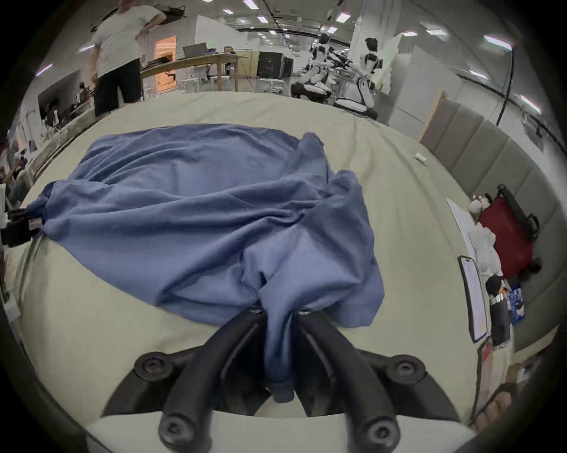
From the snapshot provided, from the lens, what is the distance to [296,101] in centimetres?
58.6

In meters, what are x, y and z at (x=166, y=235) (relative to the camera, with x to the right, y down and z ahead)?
(-0.109, 0.009, 0.131)

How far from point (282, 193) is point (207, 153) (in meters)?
0.134

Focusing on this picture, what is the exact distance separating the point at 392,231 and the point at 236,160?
0.229 m

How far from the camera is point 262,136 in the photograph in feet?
0.807

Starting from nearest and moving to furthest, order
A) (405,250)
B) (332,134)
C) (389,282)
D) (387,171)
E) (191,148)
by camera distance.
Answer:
(389,282)
(405,250)
(191,148)
(387,171)
(332,134)

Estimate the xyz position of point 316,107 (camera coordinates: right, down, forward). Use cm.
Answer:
(13.2, -47.4, 55.5)

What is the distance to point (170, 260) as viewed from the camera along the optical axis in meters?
0.119

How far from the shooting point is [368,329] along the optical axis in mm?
117

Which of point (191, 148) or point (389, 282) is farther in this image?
point (191, 148)

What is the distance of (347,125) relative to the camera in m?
0.462

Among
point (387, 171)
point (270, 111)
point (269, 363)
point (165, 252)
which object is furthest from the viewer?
point (270, 111)

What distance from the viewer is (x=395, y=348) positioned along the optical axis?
10.6 centimetres

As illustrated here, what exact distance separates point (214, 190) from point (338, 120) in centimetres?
51.6

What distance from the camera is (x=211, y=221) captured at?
14.3cm

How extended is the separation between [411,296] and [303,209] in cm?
15.5

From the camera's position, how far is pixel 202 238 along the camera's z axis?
5.40 inches

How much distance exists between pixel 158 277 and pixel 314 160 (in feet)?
0.761

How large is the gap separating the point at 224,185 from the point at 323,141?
0.250 metres

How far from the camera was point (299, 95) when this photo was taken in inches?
102.02

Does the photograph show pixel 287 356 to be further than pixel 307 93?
No

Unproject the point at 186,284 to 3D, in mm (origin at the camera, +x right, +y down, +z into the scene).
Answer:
(-76, 45, 112)

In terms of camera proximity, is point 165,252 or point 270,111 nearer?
point 165,252
